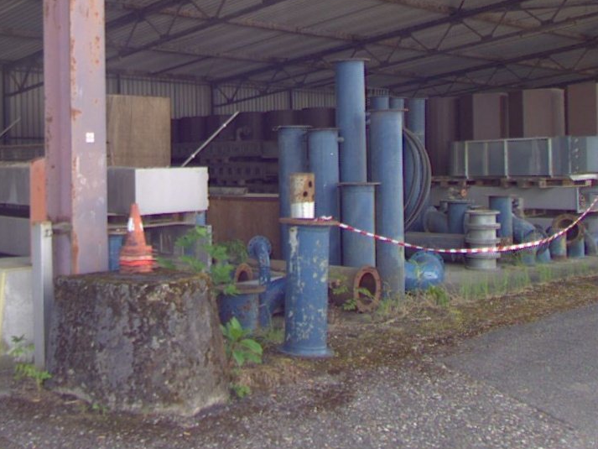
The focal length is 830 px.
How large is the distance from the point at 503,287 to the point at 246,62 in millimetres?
16184

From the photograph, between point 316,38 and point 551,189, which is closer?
point 551,189

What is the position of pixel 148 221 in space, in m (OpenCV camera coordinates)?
(-1.26, -0.02, 6.89)

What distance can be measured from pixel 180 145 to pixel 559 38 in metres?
13.0

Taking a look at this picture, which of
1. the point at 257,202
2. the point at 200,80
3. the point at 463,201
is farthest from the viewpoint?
the point at 200,80

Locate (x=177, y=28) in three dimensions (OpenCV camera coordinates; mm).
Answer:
(-2894, -4519, 19659)

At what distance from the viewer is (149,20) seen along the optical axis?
1843 centimetres

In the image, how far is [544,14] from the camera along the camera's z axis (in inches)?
914

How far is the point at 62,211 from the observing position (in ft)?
19.3

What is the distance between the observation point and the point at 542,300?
924 centimetres

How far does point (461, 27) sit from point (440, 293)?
16.0m

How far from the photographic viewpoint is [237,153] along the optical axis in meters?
19.0

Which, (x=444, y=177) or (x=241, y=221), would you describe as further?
(x=444, y=177)

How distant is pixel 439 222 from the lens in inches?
520

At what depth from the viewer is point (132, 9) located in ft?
56.7

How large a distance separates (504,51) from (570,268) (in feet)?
59.0

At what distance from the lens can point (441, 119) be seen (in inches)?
682

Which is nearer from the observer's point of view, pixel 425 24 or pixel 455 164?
pixel 455 164

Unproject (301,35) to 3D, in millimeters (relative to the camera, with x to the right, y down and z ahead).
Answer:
(51, -4781, 21998)

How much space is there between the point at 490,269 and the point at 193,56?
1357 cm

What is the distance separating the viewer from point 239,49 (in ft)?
74.6

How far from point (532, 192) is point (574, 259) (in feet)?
11.0

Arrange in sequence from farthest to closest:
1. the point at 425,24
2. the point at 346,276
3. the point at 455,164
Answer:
the point at 425,24 → the point at 455,164 → the point at 346,276
